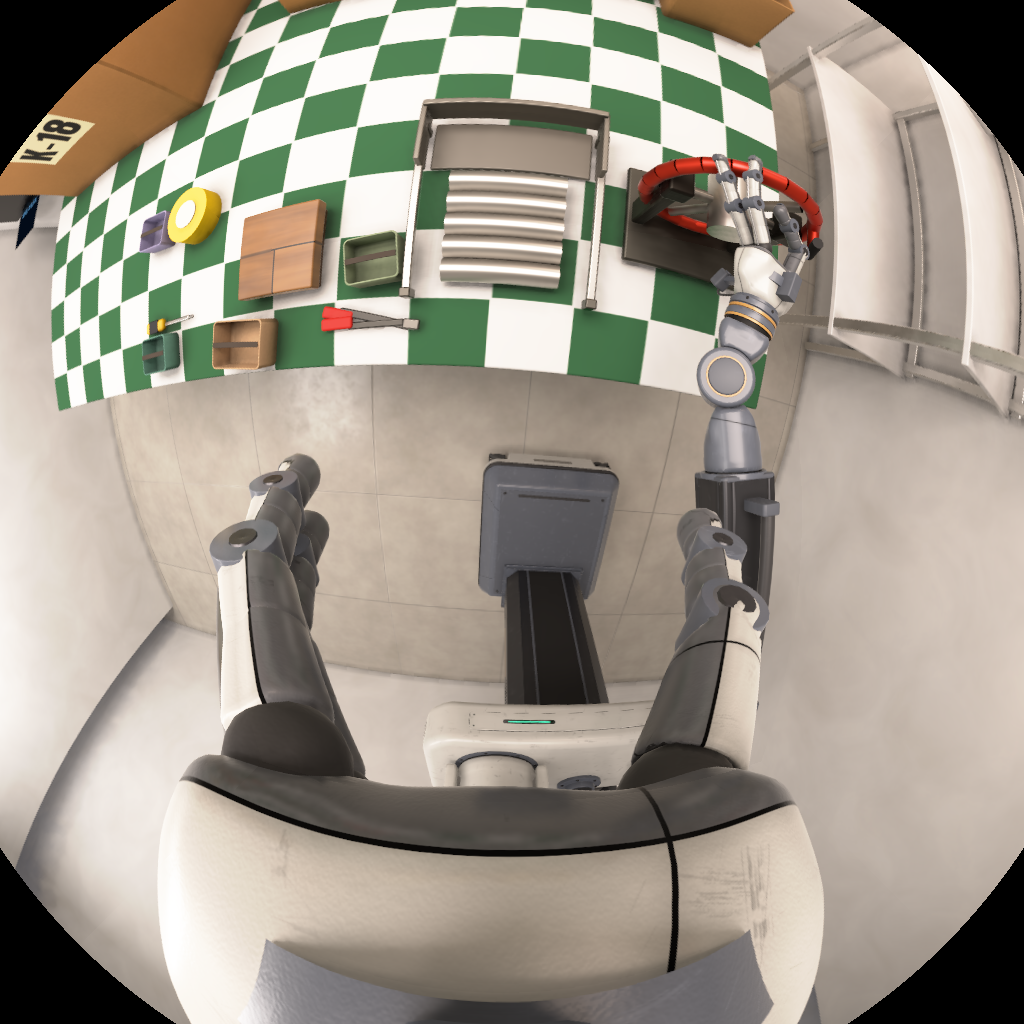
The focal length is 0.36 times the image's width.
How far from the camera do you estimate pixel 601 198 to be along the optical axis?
404mm

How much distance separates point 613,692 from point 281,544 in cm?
234.7

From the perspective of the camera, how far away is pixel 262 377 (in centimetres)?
123.2

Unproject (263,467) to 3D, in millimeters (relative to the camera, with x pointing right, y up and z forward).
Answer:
(-1135, 203, 1414)

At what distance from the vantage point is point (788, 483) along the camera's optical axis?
1.388 meters

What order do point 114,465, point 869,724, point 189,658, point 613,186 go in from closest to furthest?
point 613,186
point 869,724
point 114,465
point 189,658

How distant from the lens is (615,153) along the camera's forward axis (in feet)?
1.288

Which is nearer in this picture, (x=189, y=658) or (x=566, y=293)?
(x=566, y=293)

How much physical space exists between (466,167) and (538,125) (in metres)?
0.153

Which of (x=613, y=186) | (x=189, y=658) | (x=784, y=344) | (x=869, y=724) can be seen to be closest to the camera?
(x=613, y=186)

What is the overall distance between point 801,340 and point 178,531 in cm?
342.3

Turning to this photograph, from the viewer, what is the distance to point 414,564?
165.4cm

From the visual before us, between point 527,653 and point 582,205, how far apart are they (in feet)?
3.408

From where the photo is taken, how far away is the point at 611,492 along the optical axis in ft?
4.017

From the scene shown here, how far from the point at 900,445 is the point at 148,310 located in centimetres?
218.9

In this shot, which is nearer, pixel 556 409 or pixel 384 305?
pixel 384 305

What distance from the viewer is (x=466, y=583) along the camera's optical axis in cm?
170.6

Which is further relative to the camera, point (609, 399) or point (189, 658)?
point (189, 658)

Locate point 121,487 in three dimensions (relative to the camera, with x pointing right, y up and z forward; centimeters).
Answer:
(-241.6, 15.2, 135.7)

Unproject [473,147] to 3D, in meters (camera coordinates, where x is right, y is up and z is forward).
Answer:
(-0.062, 0.587, 0.385)

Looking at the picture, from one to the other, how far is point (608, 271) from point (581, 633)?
0.945 meters

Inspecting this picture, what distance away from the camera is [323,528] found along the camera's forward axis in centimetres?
12.5

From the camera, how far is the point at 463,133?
0.370m
